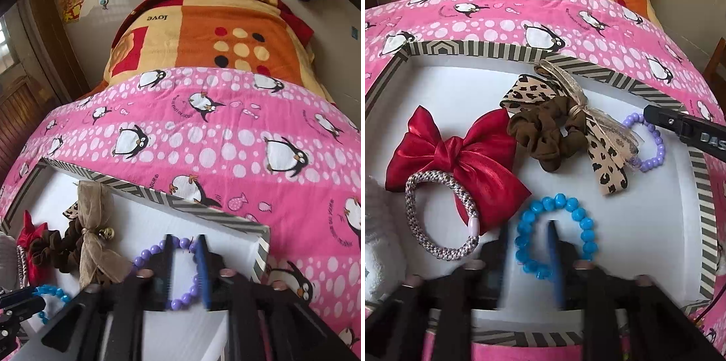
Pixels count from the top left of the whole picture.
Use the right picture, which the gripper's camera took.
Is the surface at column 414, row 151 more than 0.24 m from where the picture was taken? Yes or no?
No
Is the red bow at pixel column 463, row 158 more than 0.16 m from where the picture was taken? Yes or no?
No
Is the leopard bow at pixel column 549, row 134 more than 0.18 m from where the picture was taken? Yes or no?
No
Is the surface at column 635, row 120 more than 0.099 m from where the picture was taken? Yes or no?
Yes
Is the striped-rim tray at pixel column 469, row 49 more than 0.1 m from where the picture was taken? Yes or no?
Yes
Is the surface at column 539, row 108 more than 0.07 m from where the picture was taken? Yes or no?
Yes
